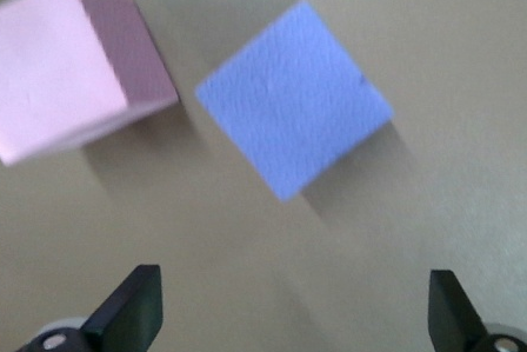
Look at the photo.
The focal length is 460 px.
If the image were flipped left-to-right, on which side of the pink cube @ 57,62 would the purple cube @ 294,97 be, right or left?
left
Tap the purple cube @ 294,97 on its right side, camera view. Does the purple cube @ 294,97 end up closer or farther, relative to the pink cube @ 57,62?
closer
